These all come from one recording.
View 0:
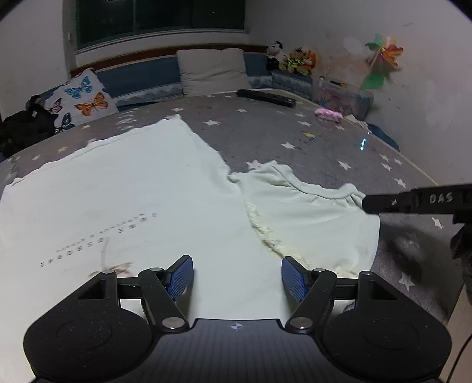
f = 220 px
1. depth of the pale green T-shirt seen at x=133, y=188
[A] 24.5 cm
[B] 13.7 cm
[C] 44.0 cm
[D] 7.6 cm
[A]
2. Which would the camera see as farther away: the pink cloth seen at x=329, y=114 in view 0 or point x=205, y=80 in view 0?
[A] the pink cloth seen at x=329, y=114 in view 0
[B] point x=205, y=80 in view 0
[B]
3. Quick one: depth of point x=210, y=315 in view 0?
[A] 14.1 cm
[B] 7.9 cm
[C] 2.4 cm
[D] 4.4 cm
[A]
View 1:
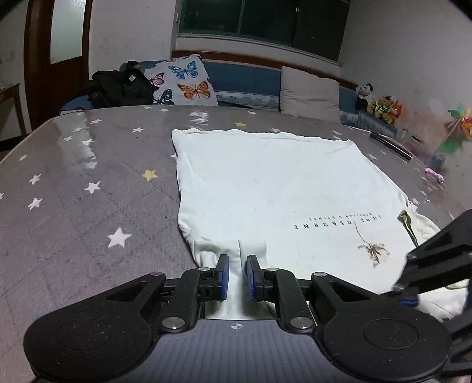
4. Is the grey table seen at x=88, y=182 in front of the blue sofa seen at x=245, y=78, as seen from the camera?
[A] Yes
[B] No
[A]
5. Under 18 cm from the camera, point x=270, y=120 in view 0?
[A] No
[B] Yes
[A]
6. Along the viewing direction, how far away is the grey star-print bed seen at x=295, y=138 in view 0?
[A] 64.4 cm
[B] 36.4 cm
[B]
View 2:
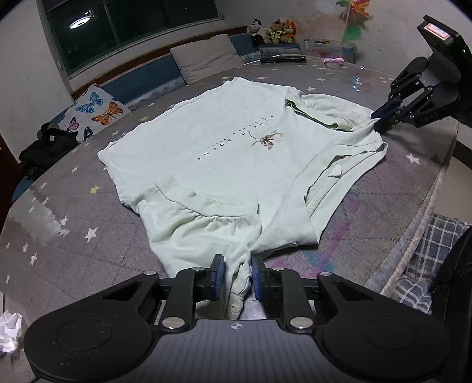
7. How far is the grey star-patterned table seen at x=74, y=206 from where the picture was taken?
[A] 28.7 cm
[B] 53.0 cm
[A]
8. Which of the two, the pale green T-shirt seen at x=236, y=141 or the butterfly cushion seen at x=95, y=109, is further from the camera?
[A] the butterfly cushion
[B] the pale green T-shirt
[A]
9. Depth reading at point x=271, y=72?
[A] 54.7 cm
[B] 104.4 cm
[A]
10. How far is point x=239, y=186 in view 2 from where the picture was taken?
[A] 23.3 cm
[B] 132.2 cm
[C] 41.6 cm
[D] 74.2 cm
[A]
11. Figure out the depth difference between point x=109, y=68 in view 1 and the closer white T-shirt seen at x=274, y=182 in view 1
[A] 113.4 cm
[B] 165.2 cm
[A]
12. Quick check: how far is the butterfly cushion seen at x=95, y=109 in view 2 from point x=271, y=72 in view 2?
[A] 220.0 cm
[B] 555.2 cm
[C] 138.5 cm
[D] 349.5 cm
[C]
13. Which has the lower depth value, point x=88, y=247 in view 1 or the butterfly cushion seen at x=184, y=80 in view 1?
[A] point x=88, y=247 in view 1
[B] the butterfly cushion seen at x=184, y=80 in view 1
[A]
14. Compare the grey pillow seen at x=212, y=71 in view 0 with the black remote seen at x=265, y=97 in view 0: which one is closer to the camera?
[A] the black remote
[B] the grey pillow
[A]
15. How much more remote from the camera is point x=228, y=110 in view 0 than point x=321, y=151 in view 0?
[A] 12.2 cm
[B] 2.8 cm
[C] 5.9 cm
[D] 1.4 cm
[A]
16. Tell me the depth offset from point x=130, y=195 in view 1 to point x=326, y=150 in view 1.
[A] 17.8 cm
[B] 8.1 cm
[A]
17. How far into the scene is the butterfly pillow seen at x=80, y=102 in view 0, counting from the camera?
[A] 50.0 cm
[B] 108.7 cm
[B]
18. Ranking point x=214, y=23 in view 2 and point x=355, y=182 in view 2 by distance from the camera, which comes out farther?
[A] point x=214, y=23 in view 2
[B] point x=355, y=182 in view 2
[A]
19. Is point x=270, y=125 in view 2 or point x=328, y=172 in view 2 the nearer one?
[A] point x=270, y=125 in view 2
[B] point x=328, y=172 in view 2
[B]
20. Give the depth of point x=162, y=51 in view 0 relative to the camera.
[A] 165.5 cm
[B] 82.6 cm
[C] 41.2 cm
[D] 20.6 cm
[A]
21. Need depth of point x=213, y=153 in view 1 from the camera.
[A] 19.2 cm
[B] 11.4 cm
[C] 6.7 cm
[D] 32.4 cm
[D]
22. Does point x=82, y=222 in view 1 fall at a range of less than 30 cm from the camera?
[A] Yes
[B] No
[A]
